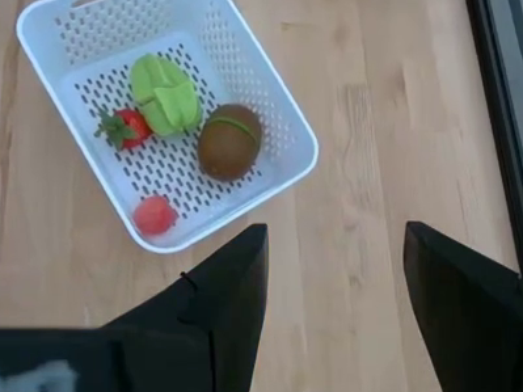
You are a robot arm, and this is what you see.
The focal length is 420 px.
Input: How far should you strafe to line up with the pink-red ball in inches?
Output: Should be 4.7 inches left.
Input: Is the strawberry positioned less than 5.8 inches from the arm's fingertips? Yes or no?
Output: no
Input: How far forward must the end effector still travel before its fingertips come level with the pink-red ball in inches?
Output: The pink-red ball: 7.8 inches.
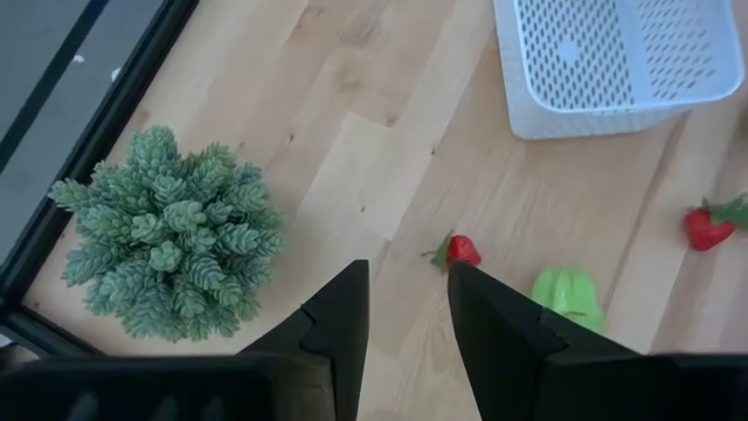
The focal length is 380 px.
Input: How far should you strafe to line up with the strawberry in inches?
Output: Should be 2.4 inches right.
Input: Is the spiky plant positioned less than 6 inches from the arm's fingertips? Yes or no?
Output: no
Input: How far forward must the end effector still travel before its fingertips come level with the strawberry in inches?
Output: The strawberry: 7.5 inches.
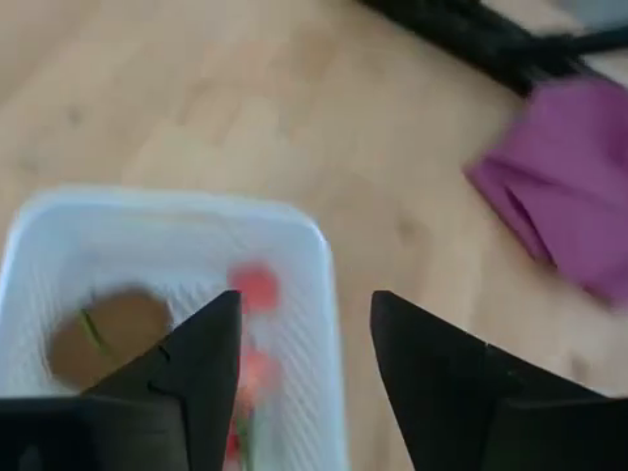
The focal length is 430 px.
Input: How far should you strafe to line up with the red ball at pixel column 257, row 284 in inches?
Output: Should be 0.8 inches left.
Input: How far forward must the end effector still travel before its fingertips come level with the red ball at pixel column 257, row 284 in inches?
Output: The red ball at pixel column 257, row 284: 5.7 inches.
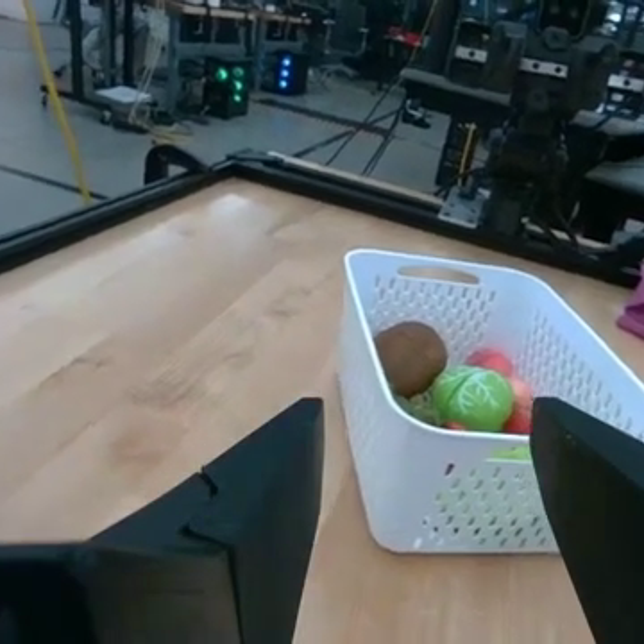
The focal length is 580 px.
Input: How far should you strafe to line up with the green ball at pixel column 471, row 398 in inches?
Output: Should be 1.7 inches right.
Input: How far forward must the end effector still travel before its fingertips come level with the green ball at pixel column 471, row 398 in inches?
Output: The green ball at pixel column 471, row 398: 8.5 inches.
